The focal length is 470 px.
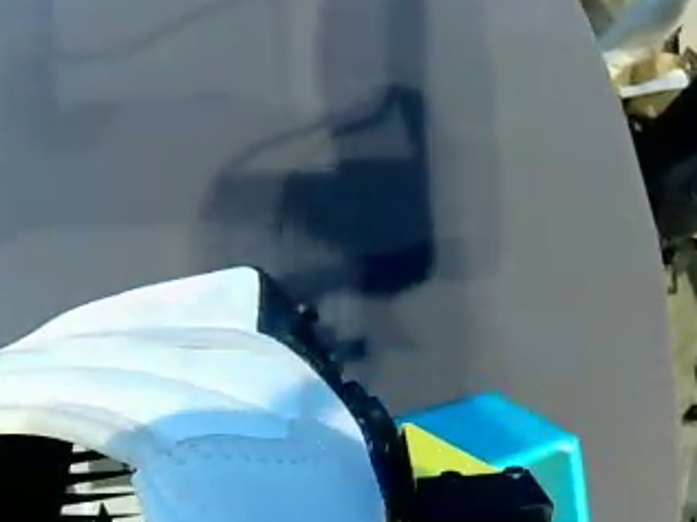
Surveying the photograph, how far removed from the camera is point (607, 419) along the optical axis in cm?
41.8

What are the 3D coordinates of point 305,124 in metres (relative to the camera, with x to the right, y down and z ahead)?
(-0.039, -0.122, 0.403)

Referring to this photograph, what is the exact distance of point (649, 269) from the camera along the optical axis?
0.431 metres

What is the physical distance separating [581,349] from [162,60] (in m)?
0.498

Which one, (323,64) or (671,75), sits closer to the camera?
(323,64)

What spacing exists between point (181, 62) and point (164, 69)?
18 mm

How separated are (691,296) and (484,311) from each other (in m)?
1.321

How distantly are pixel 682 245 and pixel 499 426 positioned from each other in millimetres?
1281

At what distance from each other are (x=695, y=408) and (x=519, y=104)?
1.460m

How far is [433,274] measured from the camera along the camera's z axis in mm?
407

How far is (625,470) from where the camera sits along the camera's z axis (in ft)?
1.373

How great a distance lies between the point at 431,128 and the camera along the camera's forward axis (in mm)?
414

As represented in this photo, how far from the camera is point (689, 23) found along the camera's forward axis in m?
1.094

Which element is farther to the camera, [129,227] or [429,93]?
[429,93]

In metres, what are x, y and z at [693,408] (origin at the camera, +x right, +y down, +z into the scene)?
(1.183, 0.524, 1.229)

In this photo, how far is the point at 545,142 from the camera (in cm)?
42.5

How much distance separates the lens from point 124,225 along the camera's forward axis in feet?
1.259

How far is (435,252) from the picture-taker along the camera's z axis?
0.408m

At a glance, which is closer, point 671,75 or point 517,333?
point 517,333

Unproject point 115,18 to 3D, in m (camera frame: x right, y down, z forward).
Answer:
(-0.242, -0.246, 0.389)

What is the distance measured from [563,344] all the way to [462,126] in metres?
0.233
